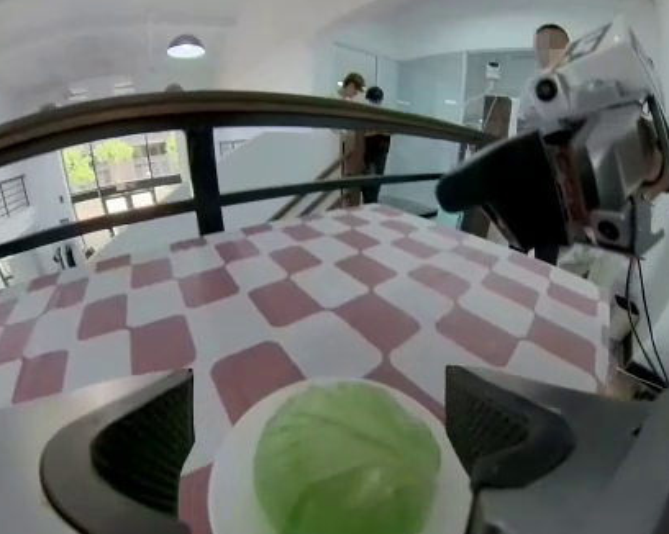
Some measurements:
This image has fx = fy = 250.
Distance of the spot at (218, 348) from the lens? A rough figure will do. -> Roughly 220 millimeters
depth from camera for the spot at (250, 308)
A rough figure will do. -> Roughly 276 millimeters
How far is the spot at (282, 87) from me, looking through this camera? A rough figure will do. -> Roughly 3281 millimeters
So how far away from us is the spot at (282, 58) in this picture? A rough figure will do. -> Roughly 3002 millimeters
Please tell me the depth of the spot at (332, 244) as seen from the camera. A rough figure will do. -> Roughly 444 millimeters
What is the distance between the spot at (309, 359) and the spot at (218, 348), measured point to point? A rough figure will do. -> Roughly 88 millimeters
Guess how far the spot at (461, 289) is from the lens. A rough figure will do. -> Roughly 328 millimeters
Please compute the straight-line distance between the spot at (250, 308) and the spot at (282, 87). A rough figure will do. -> Roughly 4208 millimeters
